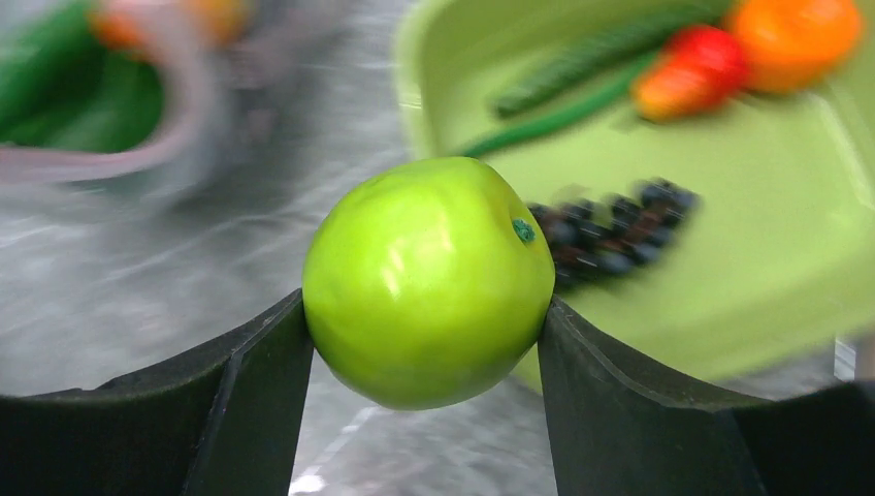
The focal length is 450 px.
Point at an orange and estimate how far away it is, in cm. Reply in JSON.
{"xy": [795, 31], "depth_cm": 31.4}
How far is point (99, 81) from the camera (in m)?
0.249
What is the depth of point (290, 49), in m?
0.364
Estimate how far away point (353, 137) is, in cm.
34.7
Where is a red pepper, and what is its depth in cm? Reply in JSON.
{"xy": [692, 72], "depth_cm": 31.8}
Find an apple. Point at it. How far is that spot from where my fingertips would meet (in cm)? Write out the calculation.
Where the fingertips would meet: pixel (428, 302), depth ≈ 14.9 cm
Apple: pixel (428, 280), depth ≈ 11.1 cm
Ahead = object depth - fingertip depth = 11.1 - 14.9 = -3.8 cm
Right of the fingertips ≈ 0.2 cm
Down from the fingertips ≈ -1.0 cm
Straight-line distance = √(ahead² + right² + down²) = √((-3.8)² + 0.2² + (-1.0)²) = 3.9 cm
